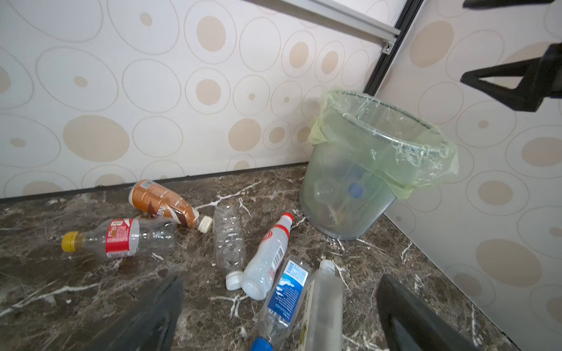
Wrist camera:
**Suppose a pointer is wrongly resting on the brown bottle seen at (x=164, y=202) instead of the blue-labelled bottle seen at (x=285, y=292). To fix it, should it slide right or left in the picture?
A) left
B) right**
B

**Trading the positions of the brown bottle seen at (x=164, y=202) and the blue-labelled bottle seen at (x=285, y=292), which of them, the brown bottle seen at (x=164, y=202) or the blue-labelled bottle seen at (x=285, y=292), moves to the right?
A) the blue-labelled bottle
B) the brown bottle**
B

